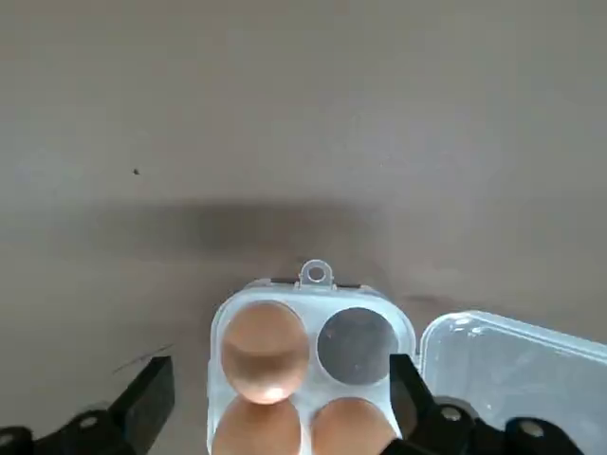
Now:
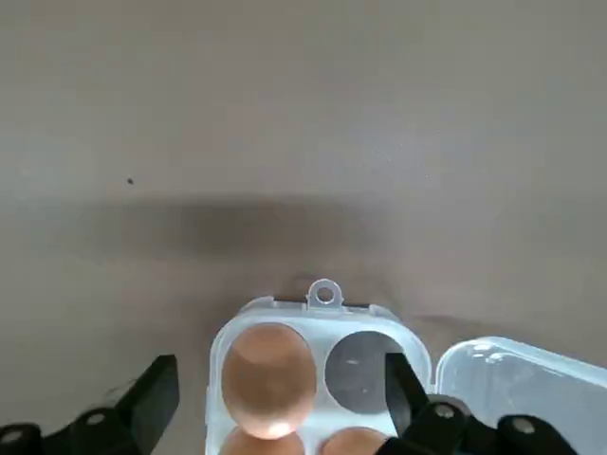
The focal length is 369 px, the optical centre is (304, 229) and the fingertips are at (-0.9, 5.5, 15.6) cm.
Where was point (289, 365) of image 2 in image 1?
[283, 339]
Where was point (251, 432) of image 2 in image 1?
[249, 398]
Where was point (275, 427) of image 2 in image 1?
[271, 391]
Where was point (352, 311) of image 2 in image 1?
[342, 289]
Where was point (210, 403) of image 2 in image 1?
[211, 376]
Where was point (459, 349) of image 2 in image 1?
[441, 322]
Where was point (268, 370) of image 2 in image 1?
[264, 344]
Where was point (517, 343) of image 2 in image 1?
[497, 316]
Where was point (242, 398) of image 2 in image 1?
[240, 369]
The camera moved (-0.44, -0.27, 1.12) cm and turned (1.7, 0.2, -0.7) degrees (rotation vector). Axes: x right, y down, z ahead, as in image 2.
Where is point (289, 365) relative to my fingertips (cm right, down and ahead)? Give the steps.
Match in image 1: (283, 339)
Lens distortion: small
Corrected for the turn = (283, 339) rotated by (-1.7, -0.2, 0.7) degrees = (280, 351)
Disparity in y = 351 - 365 = -14 px
Pixels from centre = 351 - 229 = 122 px
Depth = (focal length * move down - pixels from centre * move ahead) / disparity = (369 * (-0.27) - 122 * 1.12) / (-14) = (-99.63 - 136.64) / (-14) = -236.27 / (-14) = 16.9 cm
Right of the camera = (x - centre x) * depth / focal length = (289 - 304) * 16.9 / 369 = -0.7 cm
Down from the camera = (y - centre y) * depth / focal length = (365 - 229) * 16.9 / 369 = 6.2 cm
From the fingertips = (right, down, depth) - fingertips = (-0.7, 6.2, 16.9) - (-0.9, 5.5, 15.6) = (0.2, 0.7, 1.3) cm
Is that point where the fingertips would close? maybe
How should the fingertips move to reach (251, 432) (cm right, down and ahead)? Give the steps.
Match in image 1: (249, 398)
Lens distortion: small
Corrected for the turn = (249, 398) rotated by (-1.7, -0.2, 0.7) degrees = (245, 411)
Disparity in y = 411 - 432 = -21 px
Pixels from centre = 411 - 229 = 182 px
Depth = (focal length * move down - pixels from centre * move ahead) / disparity = (369 * (-0.27) - 182 * 1.12) / (-21) = (-99.63 - 203.84) / (-21) = -303.47 / (-21) = 14.5 cm
Right of the camera = (x - centre x) * depth / focal length = (251 - 304) * 14.5 / 369 = -2.1 cm
Down from the camera = (y - centre y) * depth / focal length = (432 - 229) * 14.5 / 369 = 8.0 cm
From the fingertips = (right, down, depth) - fingertips = (-2.1, 8.0, 14.5) - (-0.9, 5.5, 15.6) = (-1.2, 2.5, -1.1) cm
Is that point where the fingertips would close? no
